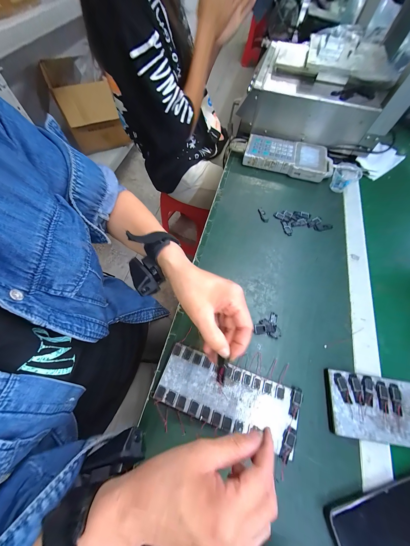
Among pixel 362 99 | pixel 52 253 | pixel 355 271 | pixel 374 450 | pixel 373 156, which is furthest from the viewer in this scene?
pixel 373 156

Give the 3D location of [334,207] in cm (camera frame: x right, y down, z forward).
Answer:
(30.2, -15.3, 44.2)

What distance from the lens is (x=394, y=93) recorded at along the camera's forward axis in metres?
0.390

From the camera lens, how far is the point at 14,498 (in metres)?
0.186

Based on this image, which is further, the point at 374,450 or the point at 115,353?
the point at 115,353

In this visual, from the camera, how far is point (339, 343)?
0.315 meters

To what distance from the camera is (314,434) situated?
0.872 feet

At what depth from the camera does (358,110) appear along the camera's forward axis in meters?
0.425

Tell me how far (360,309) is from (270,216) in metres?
0.251

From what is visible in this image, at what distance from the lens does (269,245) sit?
1.275ft

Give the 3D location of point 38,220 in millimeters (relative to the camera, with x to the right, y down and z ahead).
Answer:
(-167, -53, 190)

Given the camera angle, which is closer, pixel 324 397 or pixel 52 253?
pixel 52 253

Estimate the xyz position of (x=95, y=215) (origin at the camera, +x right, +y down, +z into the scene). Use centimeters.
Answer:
(-17.0, -8.9, 29.3)

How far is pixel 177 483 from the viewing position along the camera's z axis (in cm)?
15.5

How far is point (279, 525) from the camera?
0.226m

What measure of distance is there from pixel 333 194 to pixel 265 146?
21.0 centimetres

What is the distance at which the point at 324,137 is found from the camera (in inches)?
20.10

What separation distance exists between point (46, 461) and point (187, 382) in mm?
181

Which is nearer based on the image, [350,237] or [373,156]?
[350,237]

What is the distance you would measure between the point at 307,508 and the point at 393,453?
137mm

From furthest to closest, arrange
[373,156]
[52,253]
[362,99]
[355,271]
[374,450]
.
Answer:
1. [373,156]
2. [362,99]
3. [355,271]
4. [374,450]
5. [52,253]

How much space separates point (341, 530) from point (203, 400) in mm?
206

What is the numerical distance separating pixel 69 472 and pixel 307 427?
29.3cm
